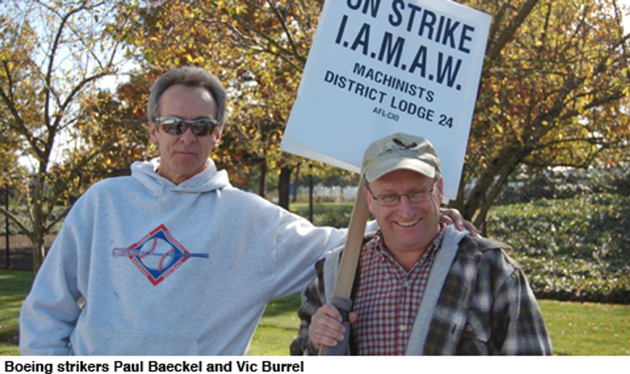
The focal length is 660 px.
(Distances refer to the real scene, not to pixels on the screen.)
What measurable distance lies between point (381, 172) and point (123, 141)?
5609mm

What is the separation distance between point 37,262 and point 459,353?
625cm

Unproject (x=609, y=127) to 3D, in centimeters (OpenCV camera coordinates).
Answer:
(284, -57, 641)

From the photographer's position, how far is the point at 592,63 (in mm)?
5840

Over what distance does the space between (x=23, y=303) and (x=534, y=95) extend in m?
4.80

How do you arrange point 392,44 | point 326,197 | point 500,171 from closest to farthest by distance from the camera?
point 392,44
point 500,171
point 326,197

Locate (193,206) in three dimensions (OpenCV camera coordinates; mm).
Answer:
(-538, 88, 2928)

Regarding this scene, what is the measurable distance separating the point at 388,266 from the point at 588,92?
396cm

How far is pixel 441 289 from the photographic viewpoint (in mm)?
2336

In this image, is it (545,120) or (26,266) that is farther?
(26,266)

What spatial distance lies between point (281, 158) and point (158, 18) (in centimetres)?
211

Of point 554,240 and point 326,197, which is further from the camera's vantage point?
point 326,197

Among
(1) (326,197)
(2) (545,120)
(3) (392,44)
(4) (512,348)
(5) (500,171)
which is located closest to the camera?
(4) (512,348)

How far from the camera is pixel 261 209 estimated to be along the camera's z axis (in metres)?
2.98

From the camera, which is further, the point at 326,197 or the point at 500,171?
the point at 326,197

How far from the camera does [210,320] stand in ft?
9.03

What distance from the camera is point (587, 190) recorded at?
55.3 ft

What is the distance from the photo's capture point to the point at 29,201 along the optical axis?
26.2 ft

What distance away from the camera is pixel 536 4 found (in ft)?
20.6

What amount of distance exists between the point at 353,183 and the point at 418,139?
11502 mm

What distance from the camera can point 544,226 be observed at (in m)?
14.4

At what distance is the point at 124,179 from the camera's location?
3008 millimetres

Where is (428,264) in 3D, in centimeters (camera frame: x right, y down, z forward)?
(42, 28, 244)
